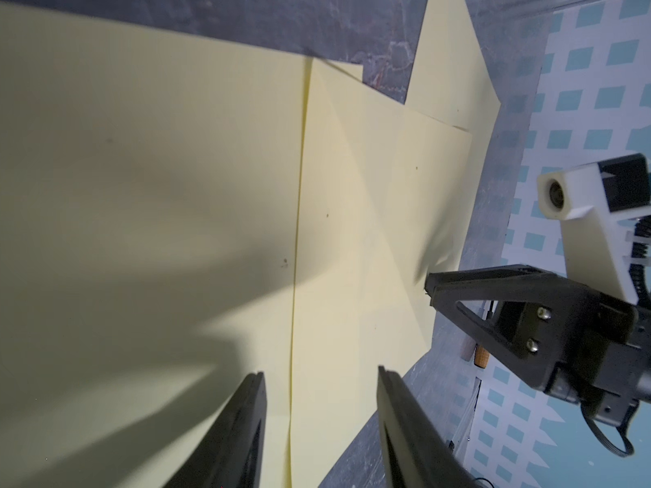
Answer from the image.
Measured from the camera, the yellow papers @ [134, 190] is 6.2 centimetres away.
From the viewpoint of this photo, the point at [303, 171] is 10.0 centimetres away.
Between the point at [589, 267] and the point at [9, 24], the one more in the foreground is the point at [9, 24].
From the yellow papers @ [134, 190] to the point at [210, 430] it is 5.8 centimetres.
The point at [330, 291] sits 12.9 centimetres from the camera.
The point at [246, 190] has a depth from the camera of 8.4 centimetres.
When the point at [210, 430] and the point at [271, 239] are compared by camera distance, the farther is the point at [271, 239].
